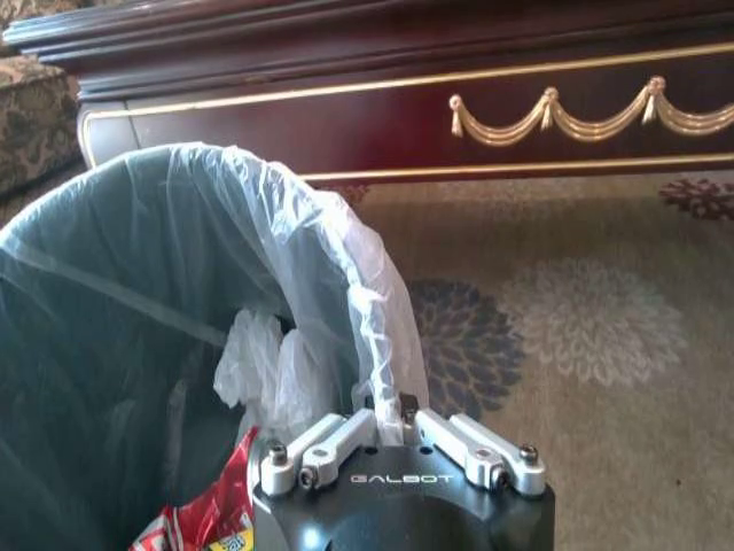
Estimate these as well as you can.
Operator: Give me the depth of the red wrapper near 205,517. Answer in cm. Use a full sentence.
Robot: In this image, the depth of the red wrapper near 205,517 is roughly 24.3 cm.
Operator: How much further away from here is point 520,310 than the white paper wad near 258,363 (cm)? Use a full sentence.
Robot: The camera's distance to point 520,310 is greater than its distance to the white paper wad near 258,363 by 50.1 cm.
Operator: Where along the depth axis is point 617,342, counting from the camera (cm)? Tell me briefly.
Robot: In camera coordinates, point 617,342 has a depth of 68.6 cm.
Operator: Distance from camera to point 630,343: does it exceed 100 cm? (Y/N)
Robot: N
Operator: From where this photo was taken, how far away is point 101,79 (cm)? Use a full sentence.
Robot: The estimated depth of point 101,79 from the camera is 55.4 cm.
Operator: How far does the camera sit from point 133,366 (cm)? Tell me briefly.
Robot: The distance from the camera to point 133,366 is 27.5 cm.
Operator: point 520,260 further from lens than point 483,33
(Y/N)
Robot: Y
